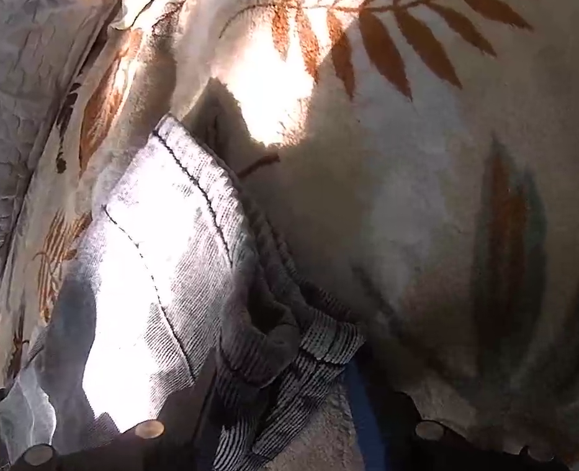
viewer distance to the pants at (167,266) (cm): 16.8
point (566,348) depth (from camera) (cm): 8.6
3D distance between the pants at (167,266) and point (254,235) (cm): 5.6
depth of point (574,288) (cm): 8.9
